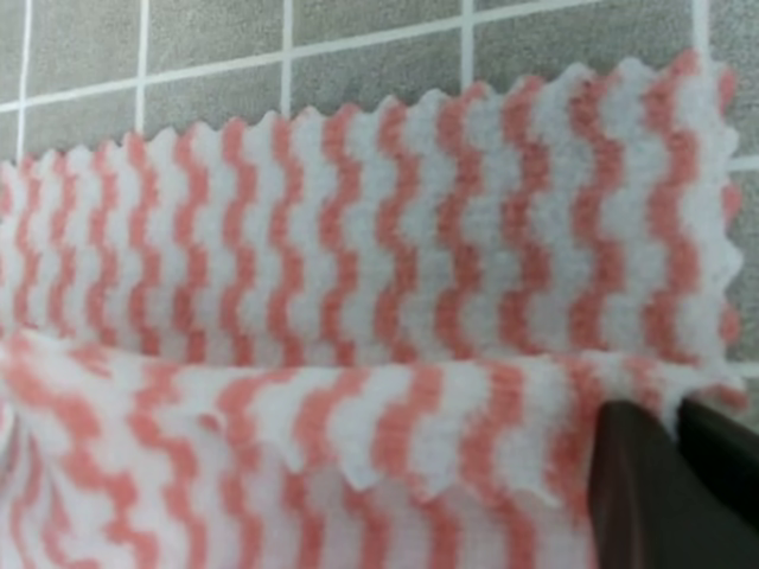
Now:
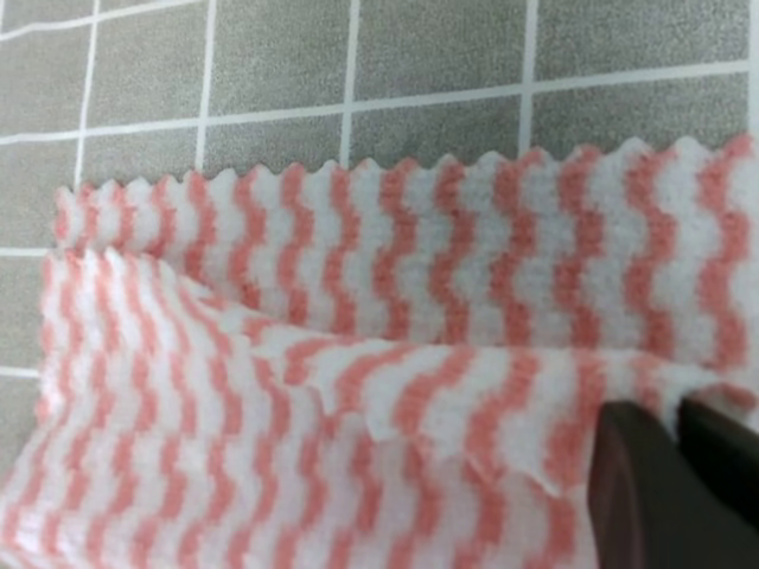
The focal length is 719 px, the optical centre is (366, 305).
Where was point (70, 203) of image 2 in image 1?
[13, 177]
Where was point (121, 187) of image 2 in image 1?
[62, 156]
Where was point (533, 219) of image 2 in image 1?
[477, 157]
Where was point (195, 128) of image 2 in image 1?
[133, 89]
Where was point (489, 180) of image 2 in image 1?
[431, 120]
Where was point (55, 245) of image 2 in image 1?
[1, 222]
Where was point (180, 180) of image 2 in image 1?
[120, 144]
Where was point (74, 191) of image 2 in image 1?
[16, 164]
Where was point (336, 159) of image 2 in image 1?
[277, 109]
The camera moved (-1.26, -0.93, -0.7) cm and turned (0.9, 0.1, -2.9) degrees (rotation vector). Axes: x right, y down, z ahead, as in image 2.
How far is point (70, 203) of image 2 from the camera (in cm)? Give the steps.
In image 1: (13, 177)
Lens distortion: small
Corrected for the turn = (13, 177) rotated by (-0.9, -0.1, 2.9) degrees = (19, 171)
Disparity in x = 19 - 70 = -51 px
Pixels from centre = 19 - 366 = -347 px
Depth = (focal length * move right - pixels from centre * move ahead) / disparity = (719 * (-1.26) - (-347) * (-0.7)) / (-51) = (-905.94 - 242.9) / (-51) = -1148.84 / (-51) = 22.5 cm
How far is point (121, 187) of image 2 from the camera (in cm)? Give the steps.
In image 1: (62, 156)
Lens distortion: small
Corrected for the turn = (62, 156) rotated by (-0.9, -0.1, 2.9) degrees = (69, 152)
Disparity in x = 69 - 121 = -52 px
Pixels from centre = 69 - 366 = -297 px
Depth = (focal length * move right - pixels from centre * move ahead) / disparity = (719 * (-1.26) - (-297) * (-0.7)) / (-52) = (-905.94 - 207.9) / (-52) = -1113.84 / (-52) = 21.4 cm
